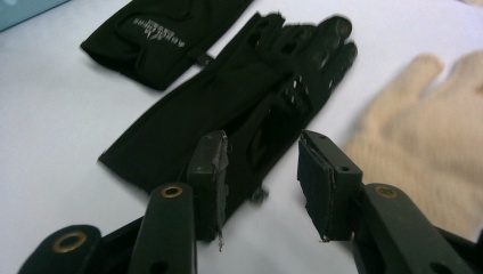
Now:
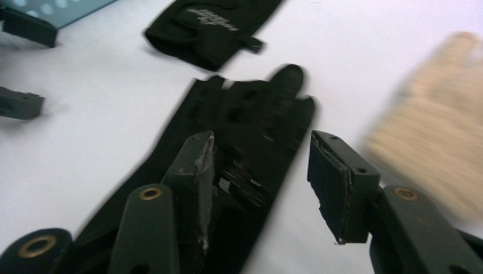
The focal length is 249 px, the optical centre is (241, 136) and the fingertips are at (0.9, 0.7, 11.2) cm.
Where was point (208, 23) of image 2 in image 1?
[154, 37]
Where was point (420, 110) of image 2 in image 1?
[369, 148]
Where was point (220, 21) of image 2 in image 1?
[167, 35]
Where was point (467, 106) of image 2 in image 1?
[418, 146]
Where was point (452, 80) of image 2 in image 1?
[408, 112]
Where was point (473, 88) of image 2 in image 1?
[426, 124]
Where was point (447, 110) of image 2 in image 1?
[395, 149]
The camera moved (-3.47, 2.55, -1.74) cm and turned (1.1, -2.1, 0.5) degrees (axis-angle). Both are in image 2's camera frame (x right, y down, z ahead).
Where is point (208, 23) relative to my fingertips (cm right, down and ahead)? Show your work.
Match in image 1: (154, 37)
Lens distortion: small
Corrected for the turn = (154, 37) rotated by (-1.1, 2.1, -0.5) degrees = (164, 44)
Parallax in x = 164 - 208 = -44 px
Pixels from centre = 164 - 241 = -77 px
Depth = (focal length * move right - pixels from centre * move ahead) / parallax = (249 * (-3.47) - (-77) * (-1.74)) / (-44) = (-864.03 - 133.98) / (-44) = -998.01 / (-44) = 22.7 cm
Right of the camera = (x - centre x) * depth / focal length = (208 - 241) * 22.7 / 249 = -3.0 cm
Down from the camera = (y - centre y) * depth / focal length = (23 - 136) * 22.7 / 249 = -10.3 cm
Offset = (right, down, depth) - fingertips = (-3.0, -10.3, 22.7) - (0.9, 0.7, 11.2) = (-3.9, -11.0, 11.5) cm
Between the fingers? no
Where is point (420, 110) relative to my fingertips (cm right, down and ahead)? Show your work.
Match in image 1: (369, 148)
Lens distortion: small
Corrected for the turn = (369, 148) rotated by (-1.1, 2.1, -0.5) degrees = (381, 152)
Parallax in y = 152 - 110 = 42 px
Pixels from centre = 152 - 136 = 16 px
Depth = (focal length * move down - pixels from centre * move ahead) / parallax = (249 * 2.55 - 16 * (-1.74)) / 42 = (634.95 - (-27.84)) / 42 = 662.79 / 42 = 15.8 cm
Right of the camera: about 11.6 cm
Down from the camera: about -1.7 cm
Offset = (right, down, depth) - fingertips = (11.6, -1.7, 15.8) - (0.9, 0.7, 11.2) = (10.7, -2.4, 4.6) cm
Between the fingers? no
